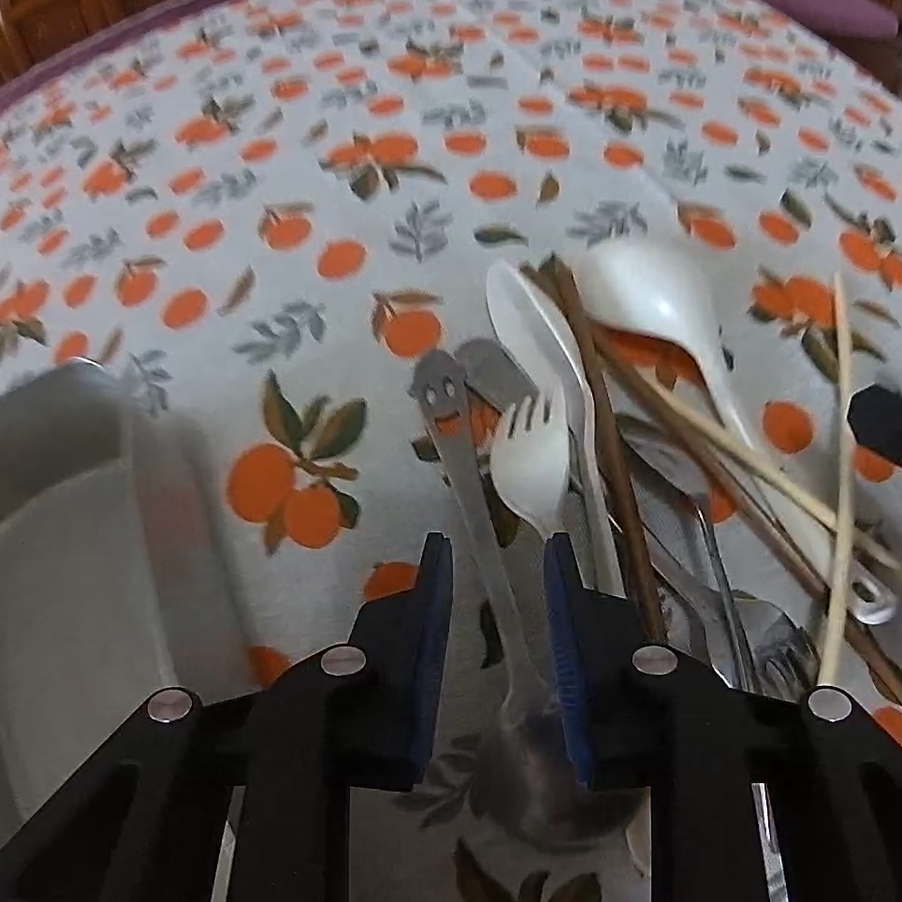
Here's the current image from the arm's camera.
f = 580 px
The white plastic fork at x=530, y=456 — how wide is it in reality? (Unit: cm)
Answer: 2.4 cm.
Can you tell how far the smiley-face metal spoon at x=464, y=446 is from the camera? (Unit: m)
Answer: 0.183 m.
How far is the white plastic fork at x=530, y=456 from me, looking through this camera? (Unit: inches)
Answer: 6.5 in.
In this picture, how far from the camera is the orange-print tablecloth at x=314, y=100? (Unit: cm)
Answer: 29.3 cm.
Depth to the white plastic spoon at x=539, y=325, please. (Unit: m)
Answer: 0.184 m.
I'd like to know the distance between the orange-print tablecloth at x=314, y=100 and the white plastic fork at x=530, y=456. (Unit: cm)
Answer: 26.2 cm.
